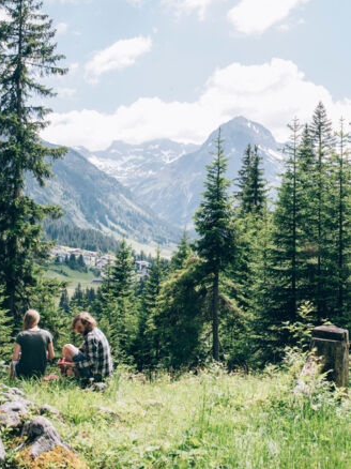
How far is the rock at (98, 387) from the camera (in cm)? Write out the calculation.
Edge pixels: (88, 387), (106, 385)
Physical size ≈ 34.1 cm
Size in pixels = √((106 − 88)² + (387 − 385)²) = 18 px
Focal length ≈ 340 px
Depth = focal length × physical size ÷ size in pixels = 340 × 34.1 ÷ 18 = 644.1 cm
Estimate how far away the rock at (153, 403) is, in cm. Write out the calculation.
Edge pixels: (145, 402), (163, 405)
Physical size ≈ 28.9 cm
Size in pixels = √((163 − 145)² + (405 − 402)²) = 18 px
Depth = focal length × physical size ÷ size in pixels = 340 × 28.9 ÷ 18 = 545.9 cm
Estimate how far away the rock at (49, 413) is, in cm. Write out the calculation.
Edge pixels: (38, 409), (62, 415)
Physical size ≈ 34.9 cm
Size in pixels = √((62 − 38)² + (415 − 409)²) = 25 px
Depth = focal length × physical size ÷ size in pixels = 340 × 34.9 ÷ 25 = 474.6 cm
